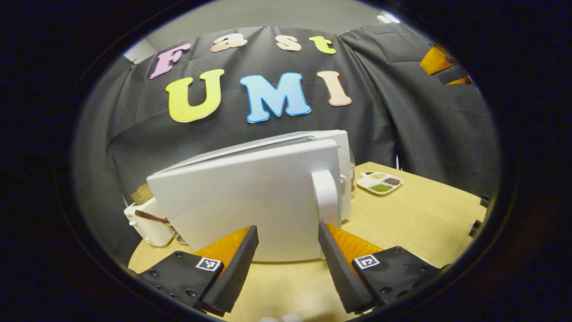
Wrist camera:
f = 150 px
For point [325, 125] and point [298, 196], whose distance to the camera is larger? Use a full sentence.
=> Looking at point [325, 125] and point [298, 196], the one further back is point [325, 125].
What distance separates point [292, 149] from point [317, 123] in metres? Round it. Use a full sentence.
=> The vector from point [292, 149] to point [317, 123] has a length of 0.68 metres.
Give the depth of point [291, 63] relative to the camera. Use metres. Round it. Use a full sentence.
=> The distance from the camera to point [291, 63] comes out to 0.71 metres.
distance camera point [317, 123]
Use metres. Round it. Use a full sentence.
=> The depth of point [317, 123] is 0.77 metres.
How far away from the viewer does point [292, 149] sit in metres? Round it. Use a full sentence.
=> The camera is separated from point [292, 149] by 0.16 metres.
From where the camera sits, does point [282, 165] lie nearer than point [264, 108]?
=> yes
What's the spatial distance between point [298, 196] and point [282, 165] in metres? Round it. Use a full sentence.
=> The direct distance between point [298, 196] and point [282, 165] works out to 0.05 metres.
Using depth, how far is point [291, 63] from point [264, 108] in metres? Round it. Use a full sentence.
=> The Euclidean distance from point [291, 63] to point [264, 108] measures 0.43 metres.
